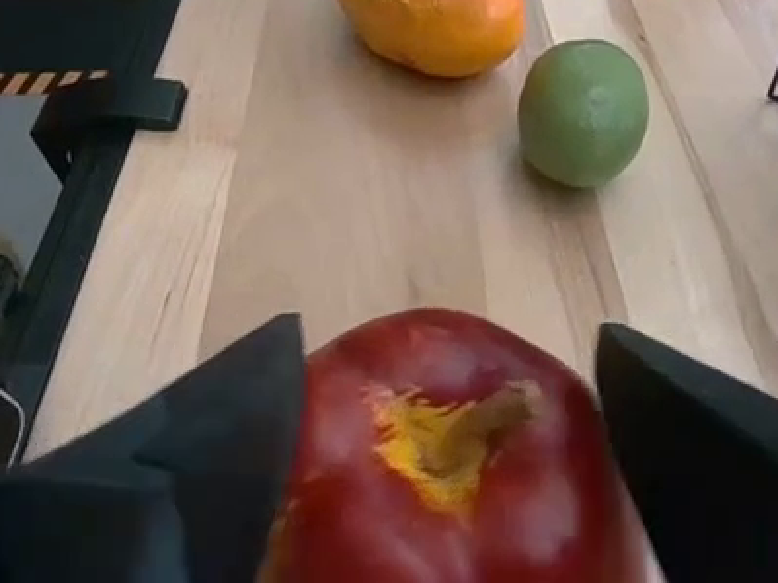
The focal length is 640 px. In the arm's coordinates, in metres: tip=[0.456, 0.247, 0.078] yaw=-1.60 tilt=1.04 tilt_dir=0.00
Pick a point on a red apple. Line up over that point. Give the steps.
Red apple: at (457, 488)
Spot straight below the gripper: (459, 343)
Gap right in the picture ~ -0.001 m
Gap up in the picture ~ -0.024 m
Picture right, in the arm's axes = (cos(yaw), sin(yaw)) = (cos(-1.60), sin(-1.60)) = (-0.029, -1.000)
Picture up, in the arm's axes = (-sin(yaw), cos(yaw)) = (1.000, -0.029)
Move = gap right * picture right + gap up * picture up = -0.001 * (-0.029, -1.000) + (-0.024) * (1.000, -0.029) = (-0.024, 0.002) m
Goal = tip + move = (0.456, 0.247) + (-0.024, 0.002) = (0.432, 0.249) m
Distance to move = sqrt((-0.024)**2 + 0.002**2) = 0.024 m
Already lined up (within 0.02 m)? 0.024 >= 0.02, so no
